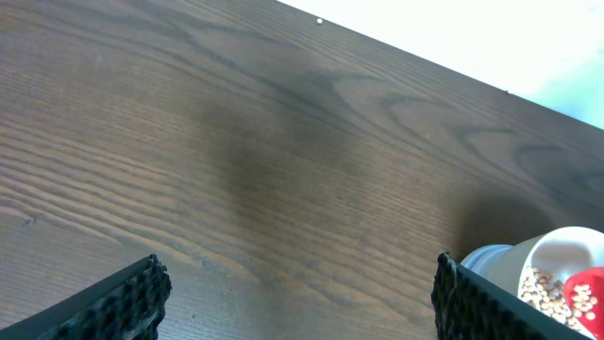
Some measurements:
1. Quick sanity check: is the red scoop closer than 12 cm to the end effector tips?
no
